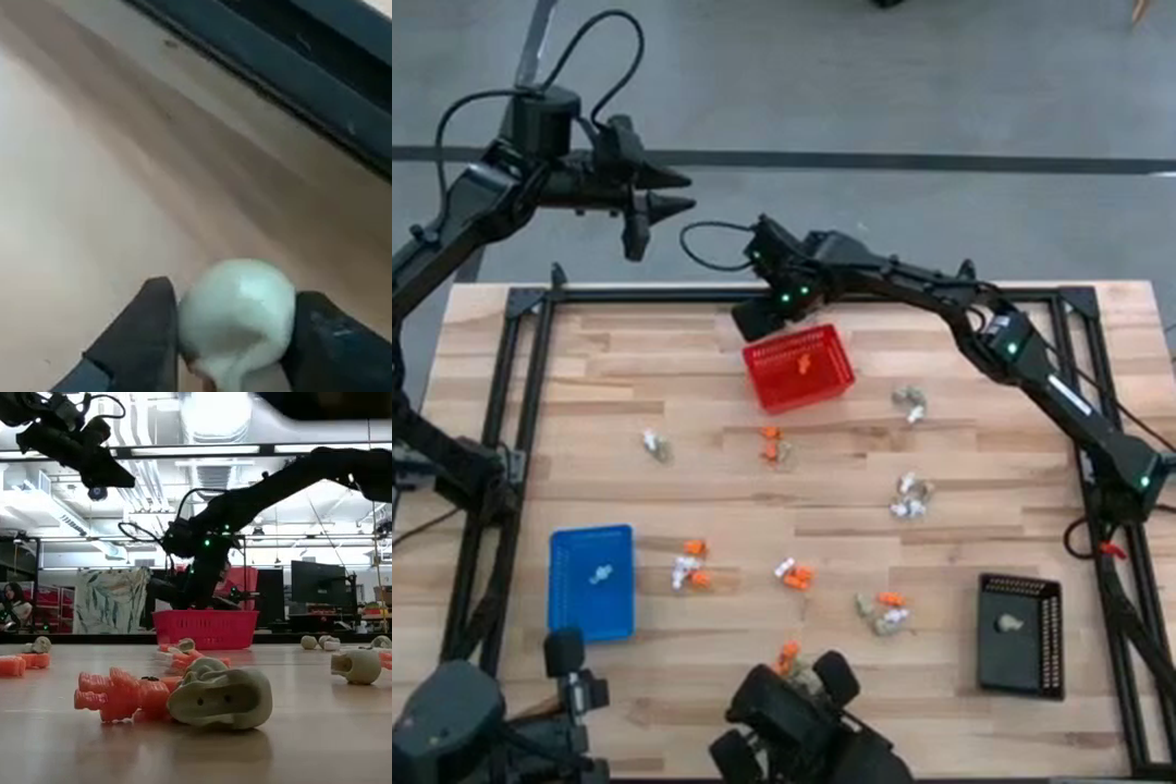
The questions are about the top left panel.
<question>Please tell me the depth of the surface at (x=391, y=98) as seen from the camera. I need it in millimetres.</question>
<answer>98 millimetres</answer>
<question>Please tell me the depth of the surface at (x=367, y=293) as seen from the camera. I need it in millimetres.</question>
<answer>113 millimetres</answer>
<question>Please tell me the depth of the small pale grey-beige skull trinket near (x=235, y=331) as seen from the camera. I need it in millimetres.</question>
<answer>98 millimetres</answer>
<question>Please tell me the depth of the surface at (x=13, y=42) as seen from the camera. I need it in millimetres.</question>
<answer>129 millimetres</answer>
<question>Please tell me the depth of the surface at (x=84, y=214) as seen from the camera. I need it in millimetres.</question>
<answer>124 millimetres</answer>
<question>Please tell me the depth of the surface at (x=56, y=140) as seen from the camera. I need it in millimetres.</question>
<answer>126 millimetres</answer>
